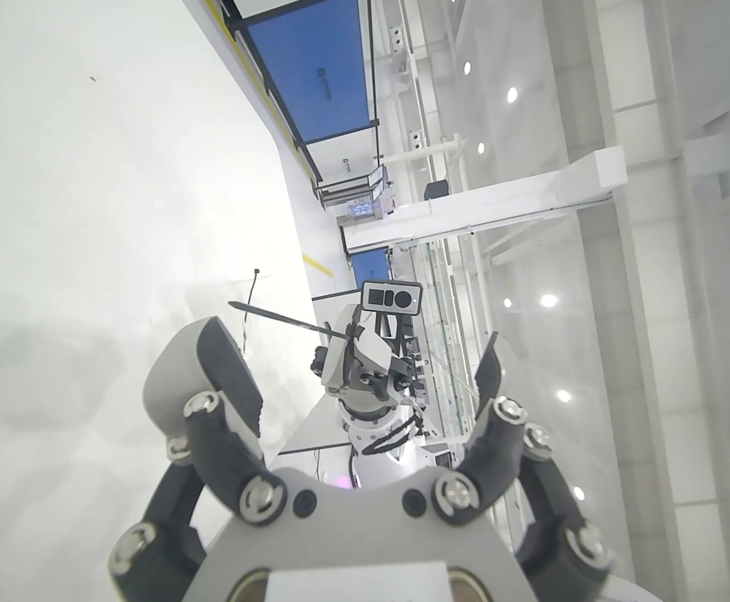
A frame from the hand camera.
<question>Need the farther of the surface at (x=243, y=237) and the surface at (x=61, y=192) from the camera.</question>
<answer>the surface at (x=243, y=237)</answer>
<question>How far into the scene is the surface at (x=407, y=420), counting from the camera? No need to be exact.</question>
<answer>288mm</answer>
<question>Camera distance of the surface at (x=546, y=330)? No need to be exact.</question>
<answer>3756mm</answer>
<question>What's the depth to the surface at (x=384, y=104)? No need to be exact.</question>
<answer>4830mm</answer>
<question>If I drew a straight line from the surface at (x=247, y=237) to the surface at (x=627, y=220), how long would it be? No need to be exact.</question>
<answer>3779mm</answer>
